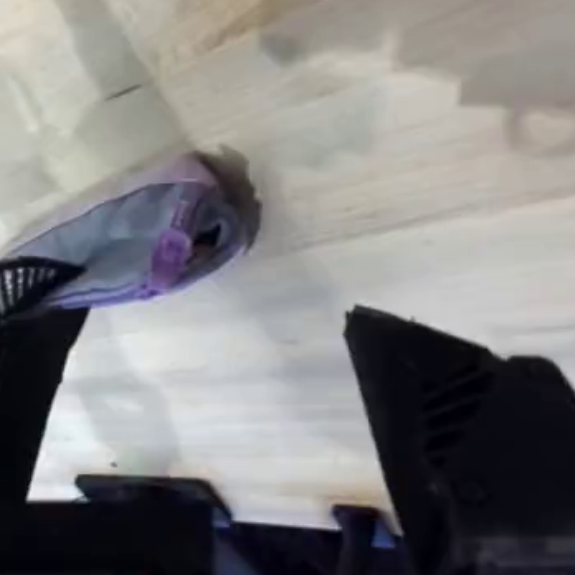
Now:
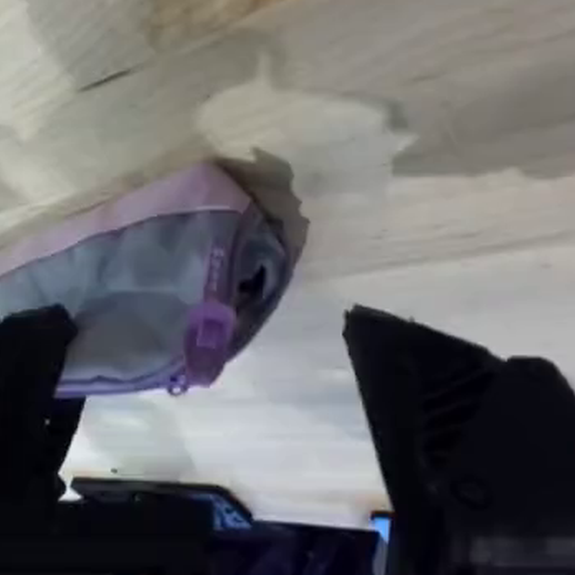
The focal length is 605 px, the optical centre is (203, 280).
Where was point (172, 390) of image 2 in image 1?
[142, 299]
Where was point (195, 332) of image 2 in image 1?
[161, 256]
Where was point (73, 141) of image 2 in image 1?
[98, 138]
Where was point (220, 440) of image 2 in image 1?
[202, 425]
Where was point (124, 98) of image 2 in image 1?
[135, 106]
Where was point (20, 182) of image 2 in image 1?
[58, 172]
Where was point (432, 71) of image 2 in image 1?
[331, 88]
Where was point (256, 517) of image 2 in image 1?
[235, 516]
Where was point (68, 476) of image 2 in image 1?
[71, 473]
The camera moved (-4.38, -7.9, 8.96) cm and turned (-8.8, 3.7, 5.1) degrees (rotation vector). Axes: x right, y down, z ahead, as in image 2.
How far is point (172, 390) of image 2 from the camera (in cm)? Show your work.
Same point in image 1: (142, 299)
Lens distortion: small
With the camera's turn undone = (142, 299) rotated by (8.8, -3.7, -5.1) degrees = (99, 213)
Parallax in y = 213 - 390 = -177 px
Pixels from centre = 213 - 280 = -67 px
Depth = (focal length · move down - pixels from centre · move ahead) / parallax = (605 · (-7.9) - (-67) · 8.96) / (-177) = (-4779.5 - (-600.32)) / (-177) = -4179.18 / (-177) = 23.6 cm
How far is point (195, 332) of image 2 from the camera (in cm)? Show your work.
Same point in image 1: (161, 256)
Lens distortion: small
With the camera's turn undone = (161, 256) rotated by (8.8, -3.7, -5.1) degrees = (114, 167)
Parallax in y = 167 - 332 = -165 px
Pixels from centre = 167 - 280 = -113 px
Depth = (focal length · move down - pixels from centre · move ahead) / parallax = (605 · (-7.9) - (-113) · 8.96) / (-165) = (-4779.5 - (-1012.48)) / (-165) = -3767.02 / (-165) = 22.8 cm
